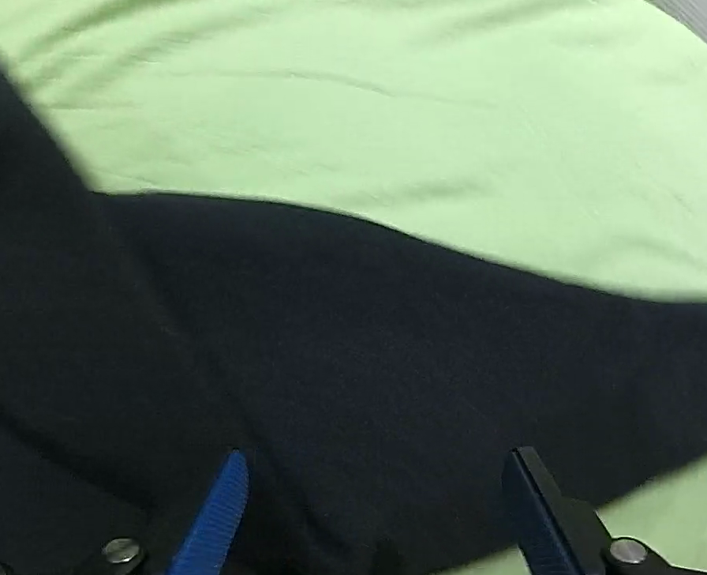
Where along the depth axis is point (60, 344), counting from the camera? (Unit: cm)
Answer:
14.8 cm
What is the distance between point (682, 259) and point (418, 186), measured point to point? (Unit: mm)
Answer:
253 mm
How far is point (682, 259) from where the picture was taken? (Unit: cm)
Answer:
33.5 cm
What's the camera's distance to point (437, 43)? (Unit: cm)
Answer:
31.1 cm
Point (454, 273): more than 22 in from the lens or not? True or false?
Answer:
false
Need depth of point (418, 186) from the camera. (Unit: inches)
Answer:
9.8 in
